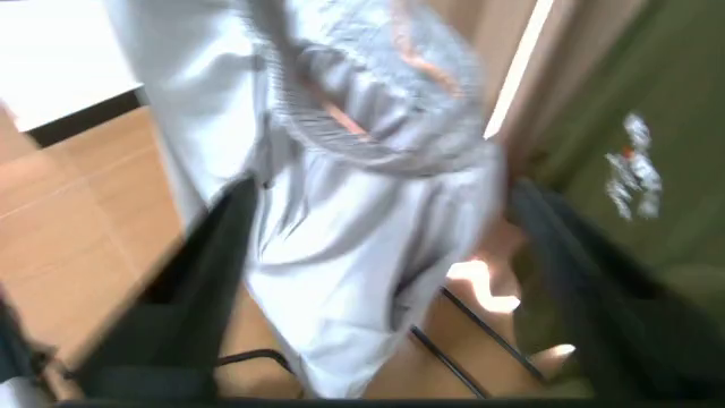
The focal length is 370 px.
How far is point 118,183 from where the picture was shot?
135.7cm

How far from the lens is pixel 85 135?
1.495 meters

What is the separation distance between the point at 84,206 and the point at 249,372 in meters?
0.876

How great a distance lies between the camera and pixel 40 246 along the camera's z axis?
1.197m

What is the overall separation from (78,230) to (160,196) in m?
0.275

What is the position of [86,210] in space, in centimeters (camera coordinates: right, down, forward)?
(-96.0, 1.7, 128.6)

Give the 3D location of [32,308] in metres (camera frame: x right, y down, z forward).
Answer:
(-0.967, 0.307, 1.077)

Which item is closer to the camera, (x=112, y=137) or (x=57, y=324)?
(x=57, y=324)

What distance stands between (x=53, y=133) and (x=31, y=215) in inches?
15.79

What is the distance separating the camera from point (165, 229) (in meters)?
1.248

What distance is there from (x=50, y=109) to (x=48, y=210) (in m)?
0.455

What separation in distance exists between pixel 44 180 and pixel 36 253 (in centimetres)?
32.3

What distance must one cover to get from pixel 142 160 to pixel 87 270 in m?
0.469

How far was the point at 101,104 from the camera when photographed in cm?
154.7

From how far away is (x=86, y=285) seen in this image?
1127 mm

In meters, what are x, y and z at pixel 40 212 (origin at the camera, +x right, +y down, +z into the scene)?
(-1.115, 0.025, 1.273)

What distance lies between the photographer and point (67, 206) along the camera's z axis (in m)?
1.289

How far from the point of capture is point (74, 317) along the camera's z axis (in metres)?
1.066

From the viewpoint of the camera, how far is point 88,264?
45.86 inches
